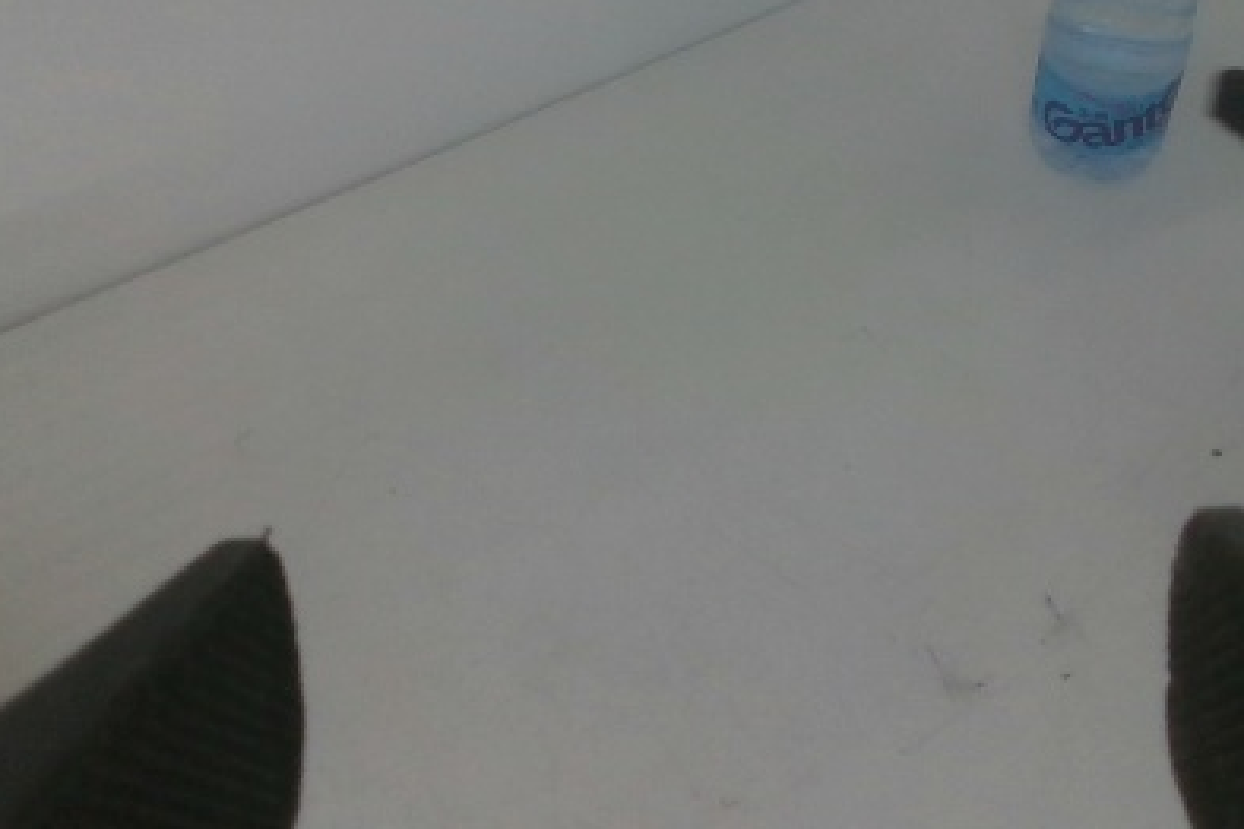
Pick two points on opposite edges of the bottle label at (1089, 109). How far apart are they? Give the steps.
True span ≈ 6.2 cm
Edge pixels: (1032, 103), (1170, 119)
Span in pixels = √((1170 - 1032)² + (119 - 103)²) = 139 px
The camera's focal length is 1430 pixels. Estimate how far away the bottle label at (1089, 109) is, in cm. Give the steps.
Distance = focal length · true span / span in pixels = 1430 · 6.2 / 139 = 63.8 cm
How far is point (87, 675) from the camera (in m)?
0.09
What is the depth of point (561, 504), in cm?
59.8
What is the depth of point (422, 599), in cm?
57.6
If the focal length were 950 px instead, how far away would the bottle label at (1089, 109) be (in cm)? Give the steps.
Distance = focal length · true span / span in pixels = 950 · 6.2 / 139 = 42.4 cm
